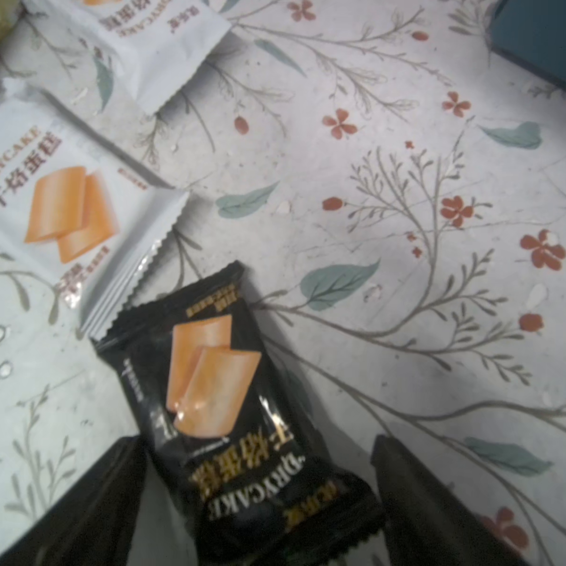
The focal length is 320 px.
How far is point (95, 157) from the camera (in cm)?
11.0
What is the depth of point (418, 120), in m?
0.142
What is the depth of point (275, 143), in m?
0.134
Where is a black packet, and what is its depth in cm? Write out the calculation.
Pixel: (272, 505)
Edges: (157, 470), (295, 402)
Span in the image = √((295 − 157)² + (470 − 402)²) = 154 px
Physical span ≈ 4.2 cm
Distance = focal length × physical span / span in the image = 320 × 4.2 / 154 = 8.7 cm
